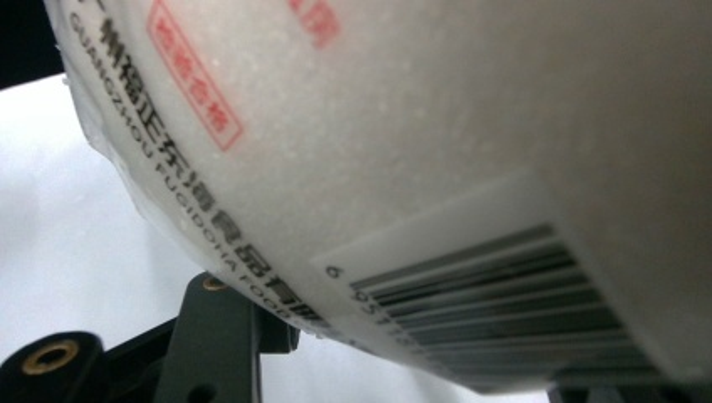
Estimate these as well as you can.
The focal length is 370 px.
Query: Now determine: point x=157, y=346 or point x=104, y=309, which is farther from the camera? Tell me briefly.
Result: Looks like point x=104, y=309.
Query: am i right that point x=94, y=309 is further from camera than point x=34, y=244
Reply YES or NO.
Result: NO.
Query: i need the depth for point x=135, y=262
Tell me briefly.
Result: Somewhere near 6.5 inches.
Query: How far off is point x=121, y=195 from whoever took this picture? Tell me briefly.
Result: Roughly 7.6 inches.
